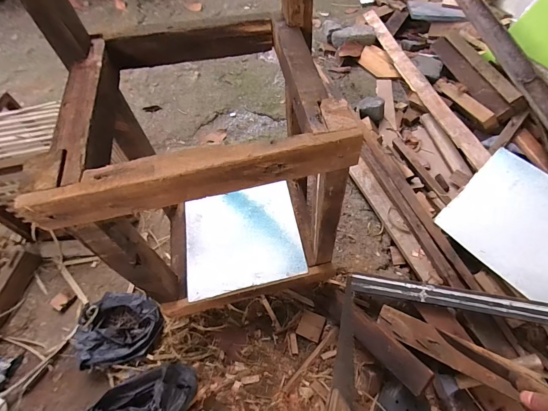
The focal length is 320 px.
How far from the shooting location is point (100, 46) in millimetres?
566

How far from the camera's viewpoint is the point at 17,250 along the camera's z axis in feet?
3.227

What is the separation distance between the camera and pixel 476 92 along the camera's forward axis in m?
1.006

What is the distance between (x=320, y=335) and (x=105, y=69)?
72.1 cm

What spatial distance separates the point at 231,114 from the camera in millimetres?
1294

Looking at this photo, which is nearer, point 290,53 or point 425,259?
point 290,53

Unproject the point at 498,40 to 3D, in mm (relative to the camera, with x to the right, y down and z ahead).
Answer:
(729, -537, 952)

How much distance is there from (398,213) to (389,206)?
0.033 metres

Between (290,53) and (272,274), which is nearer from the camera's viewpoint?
(290,53)

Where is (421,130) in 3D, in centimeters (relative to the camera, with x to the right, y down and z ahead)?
(52.1, -26.3, 106.1)

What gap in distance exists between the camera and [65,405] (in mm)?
794

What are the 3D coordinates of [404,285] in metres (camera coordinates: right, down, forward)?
(0.320, 0.194, 0.740)

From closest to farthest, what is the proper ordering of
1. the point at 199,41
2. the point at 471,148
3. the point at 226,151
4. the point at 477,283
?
the point at 226,151 < the point at 199,41 < the point at 477,283 < the point at 471,148

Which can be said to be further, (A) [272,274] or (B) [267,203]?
(B) [267,203]

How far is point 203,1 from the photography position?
5.966 ft

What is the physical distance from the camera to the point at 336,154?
0.409 metres

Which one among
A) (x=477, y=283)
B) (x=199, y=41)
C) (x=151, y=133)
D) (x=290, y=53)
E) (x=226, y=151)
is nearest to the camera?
(x=226, y=151)

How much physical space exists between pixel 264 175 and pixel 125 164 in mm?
168

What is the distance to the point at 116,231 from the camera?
0.525m

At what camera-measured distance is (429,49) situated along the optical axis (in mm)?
1274

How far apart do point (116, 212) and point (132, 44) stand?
32.1 cm

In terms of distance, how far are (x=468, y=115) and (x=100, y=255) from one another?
1.088 m

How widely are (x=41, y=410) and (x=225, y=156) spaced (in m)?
0.821
